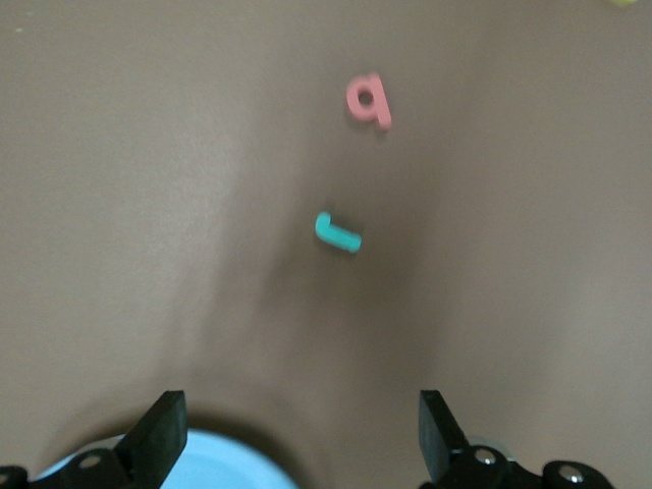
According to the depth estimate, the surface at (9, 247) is 0.23 meters from the camera.
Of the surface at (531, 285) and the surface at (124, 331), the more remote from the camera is the surface at (531, 285).
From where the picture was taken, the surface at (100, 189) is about 0.24 meters away.
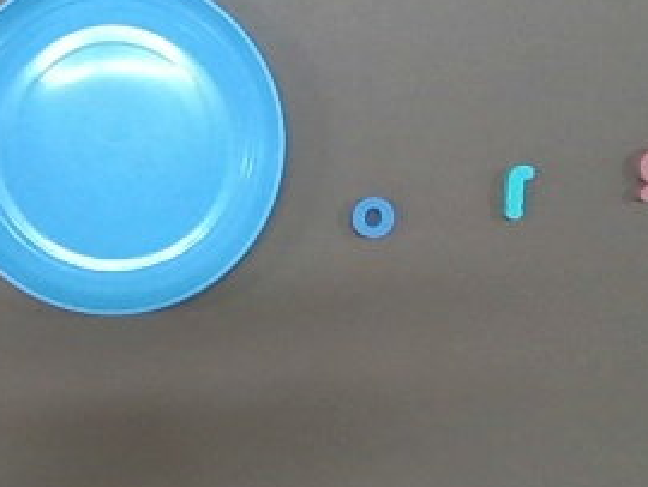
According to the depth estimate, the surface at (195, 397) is 0.57 meters from the camera.
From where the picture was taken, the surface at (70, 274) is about 0.53 meters away.
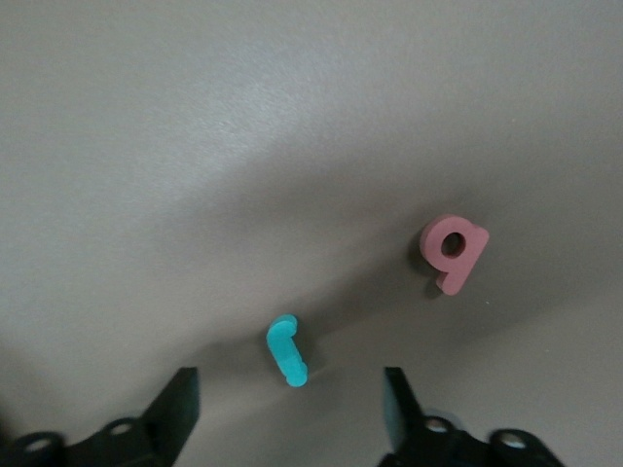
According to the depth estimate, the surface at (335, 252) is 0.17 meters from the camera.
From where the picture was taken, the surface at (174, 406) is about 0.13 meters away.
